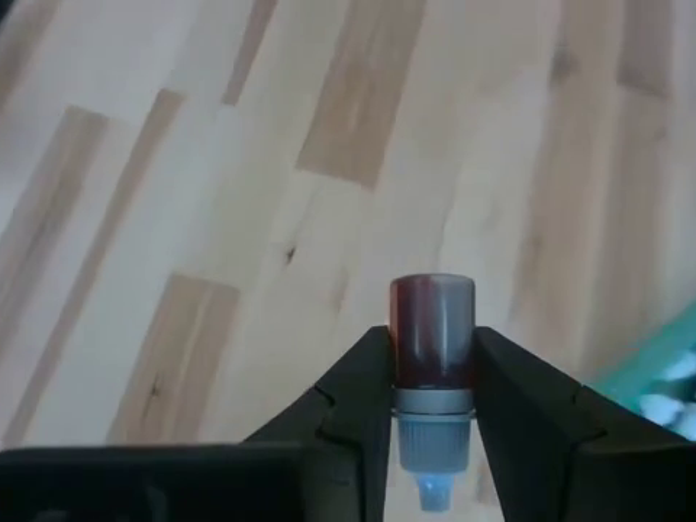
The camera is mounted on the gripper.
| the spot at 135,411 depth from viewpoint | 0.23 m |
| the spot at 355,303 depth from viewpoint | 0.25 m |
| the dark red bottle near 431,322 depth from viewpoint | 0.10 m |
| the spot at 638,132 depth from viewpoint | 0.28 m |
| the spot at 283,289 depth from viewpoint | 0.25 m |
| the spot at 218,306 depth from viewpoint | 0.25 m |
